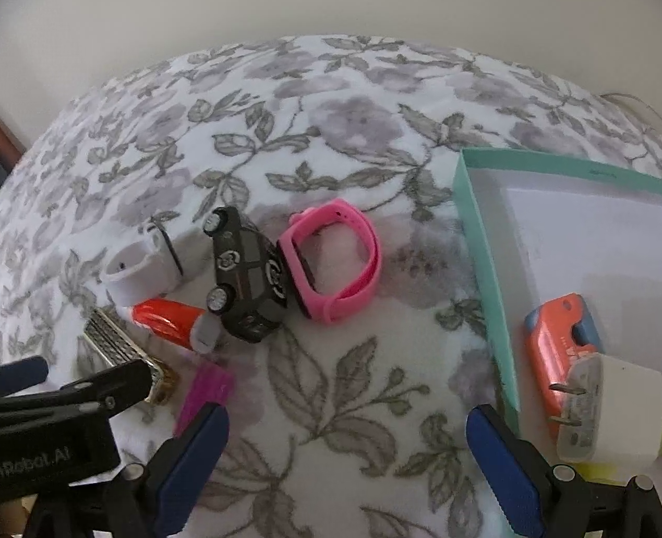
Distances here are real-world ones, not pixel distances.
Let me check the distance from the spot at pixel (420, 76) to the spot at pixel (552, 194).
approx 6.4in
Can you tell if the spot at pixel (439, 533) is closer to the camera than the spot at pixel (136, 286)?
yes
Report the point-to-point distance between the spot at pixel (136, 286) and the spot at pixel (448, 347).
Around 6.2in, point to point.
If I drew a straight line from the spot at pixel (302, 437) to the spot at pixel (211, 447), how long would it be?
Roughly 2.1in in a straight line.
